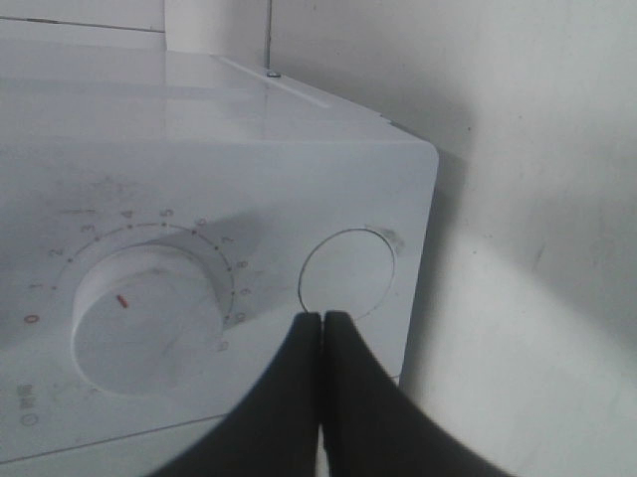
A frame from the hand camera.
[request] Q: distance between pixel column 206, row 314 and the round door button at column 347, row 273 (centimeters)? A rough figure will do. Spell it out.
[reply] Five centimetres.
[request] Estimate how far from the lens pixel column 61, row 232 is. Measure in centimeters. A rough figure will do. Spell it out.
[reply] Thirteen centimetres.
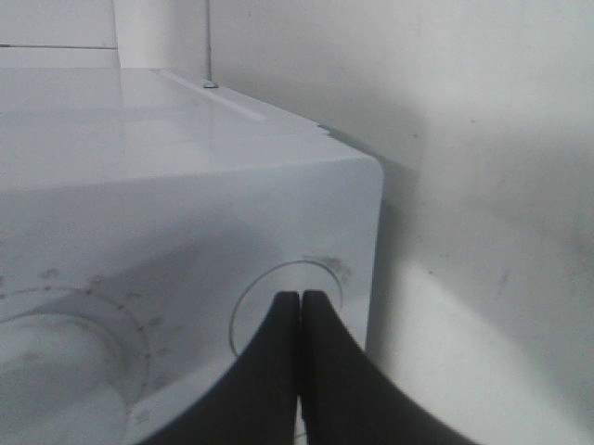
[request] Q: distance between pixel column 167, row 306 and the small round disc at column 320, row 279 (centimeters)? A rough figure will do. Spell it out.
[reply] Four centimetres.
[request] Estimate how far from the lens pixel column 391, row 329 is. Measure in centimeters. A rough figure will do. Spell it out.
[reply] Seventeen centimetres.
